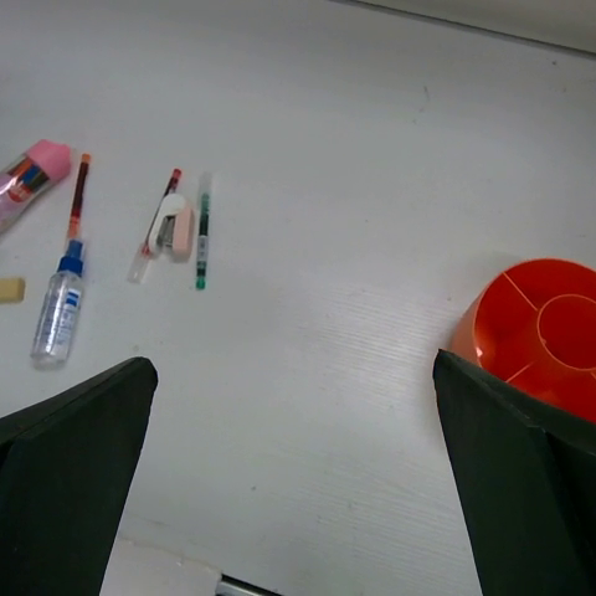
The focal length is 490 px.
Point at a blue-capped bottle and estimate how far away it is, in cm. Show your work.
Position in the image: (52, 342)
Edge pixels: (46, 366), (78, 240)
Size in the image = sqrt((78 - 46)^2 + (366 - 240)^2) = 130 px
Actual size ≈ 13.3 cm
Distance = focal length * actual size / size in the image = 490 * 13.3 / 130 = 50.1 cm
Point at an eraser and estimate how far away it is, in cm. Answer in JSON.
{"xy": [5, 291], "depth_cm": 50.0}
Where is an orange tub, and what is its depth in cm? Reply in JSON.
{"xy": [551, 328], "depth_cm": 40.4}
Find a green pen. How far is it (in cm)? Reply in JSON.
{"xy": [204, 186], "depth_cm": 55.7}
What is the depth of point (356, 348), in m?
0.491
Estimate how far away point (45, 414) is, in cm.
9.7
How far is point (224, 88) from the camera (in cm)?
60.9
